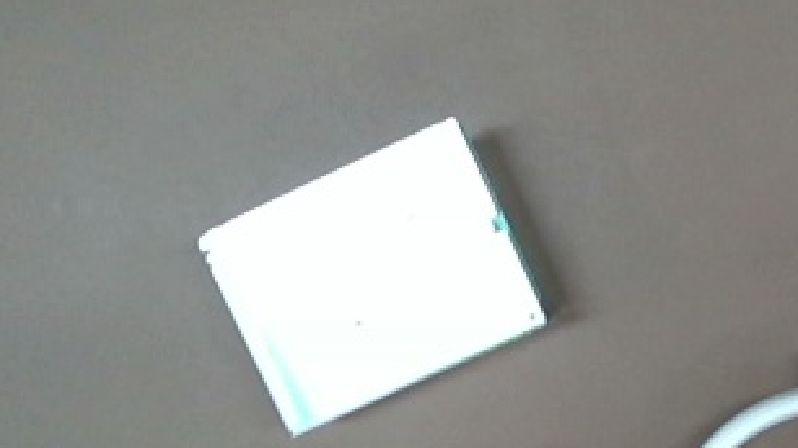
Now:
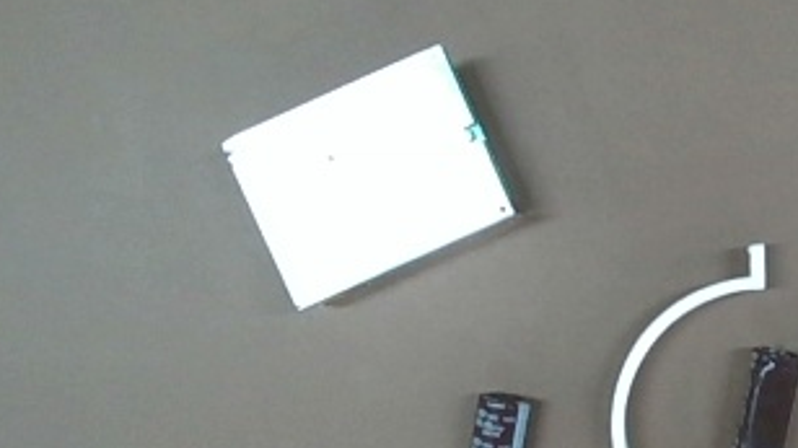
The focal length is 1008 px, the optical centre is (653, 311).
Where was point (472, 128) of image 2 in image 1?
[495, 219]
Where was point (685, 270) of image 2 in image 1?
[749, 378]
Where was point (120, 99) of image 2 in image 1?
[83, 181]
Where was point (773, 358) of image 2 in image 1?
out of view
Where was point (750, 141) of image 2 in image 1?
out of view
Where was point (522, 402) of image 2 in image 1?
out of view
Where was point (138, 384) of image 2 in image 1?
out of view
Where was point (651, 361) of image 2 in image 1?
out of view
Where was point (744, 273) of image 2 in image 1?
out of view
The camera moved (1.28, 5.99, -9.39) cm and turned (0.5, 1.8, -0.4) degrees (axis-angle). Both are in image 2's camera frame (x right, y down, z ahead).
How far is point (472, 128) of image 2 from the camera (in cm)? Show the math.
Match in image 1: (495, 219)
Lens distortion: small
Without the rotation = (495, 219) rotated by (-0.5, -1.8, 0.4) degrees = (463, 226)
Disparity in y = 226 - 128 = 98 px
Pixels from centre = 226 - 311 = -85 px
Depth = (focal length * move down - pixels from centre * move ahead) / disparity = (1008 * 5.99 - (-85) * (-9.39)) / 98 = (6037.92 - 798.15) / 98 = 5239.77 / 98 = 53.5 cm
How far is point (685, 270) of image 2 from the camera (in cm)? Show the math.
Match in image 1: (749, 378)
Lens distortion: small
Without the rotation = (749, 378) rotated by (-0.5, -1.8, 0.4) degrees = (717, 387)
Disparity in y = 387 - 270 = 117 px
Pixels from centre = 387 - 311 = 76 px
Depth = (focal length * move down - pixels from centre * move ahead) / disparity = (1008 * 5.99 - 76 * (-9.39)) / 117 = (6037.92 - (-713.64)) / 117 = 6751.56 / 117 = 57.7 cm
